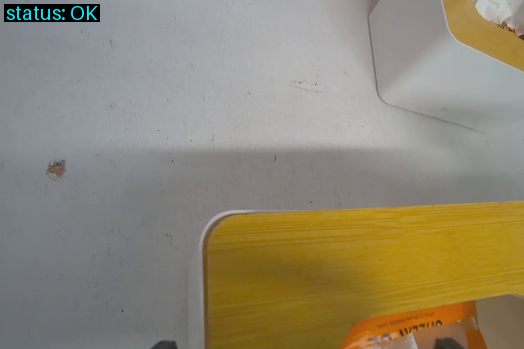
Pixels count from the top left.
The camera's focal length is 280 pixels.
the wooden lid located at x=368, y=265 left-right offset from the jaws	Right: 3.5 cm.
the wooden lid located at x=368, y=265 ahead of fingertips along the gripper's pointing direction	4.1 cm.
